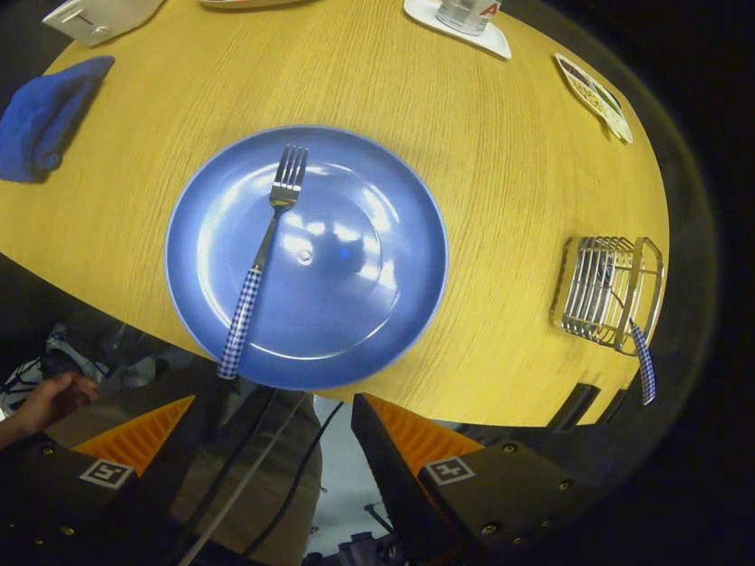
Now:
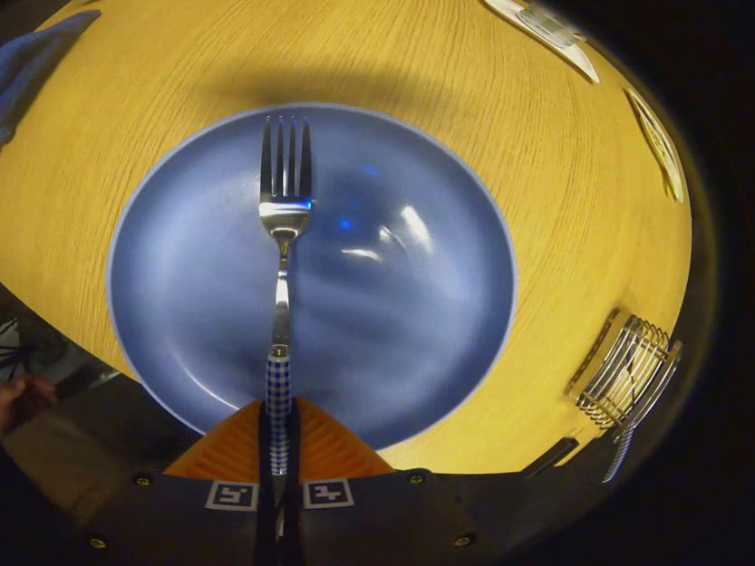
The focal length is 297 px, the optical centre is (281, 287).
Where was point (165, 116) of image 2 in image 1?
[190, 143]
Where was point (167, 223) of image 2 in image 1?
[203, 206]
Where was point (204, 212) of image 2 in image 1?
[227, 197]
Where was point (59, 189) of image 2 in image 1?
[108, 200]
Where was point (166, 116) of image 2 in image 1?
[191, 143]
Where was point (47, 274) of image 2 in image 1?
[97, 268]
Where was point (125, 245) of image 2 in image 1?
[174, 222]
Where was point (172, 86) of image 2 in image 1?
[191, 123]
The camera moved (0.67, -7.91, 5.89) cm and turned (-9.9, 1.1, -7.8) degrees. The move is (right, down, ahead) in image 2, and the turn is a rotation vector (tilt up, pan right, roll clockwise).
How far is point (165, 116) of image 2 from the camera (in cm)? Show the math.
Same point in image 1: (190, 143)
Lens distortion: too large to triangulate
Depth by eye ≈ 14.0 cm
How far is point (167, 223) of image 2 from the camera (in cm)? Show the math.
Same point in image 1: (203, 206)
Lens distortion: too large to triangulate
Depth by eye ≈ 14.3 cm
